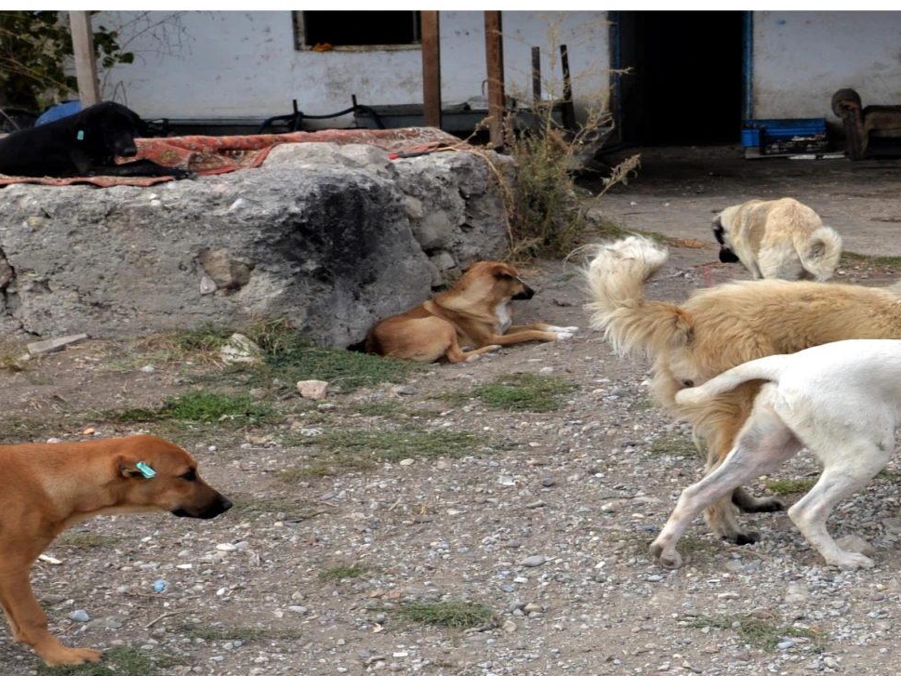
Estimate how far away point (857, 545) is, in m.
4.273
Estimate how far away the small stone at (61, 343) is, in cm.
696.5
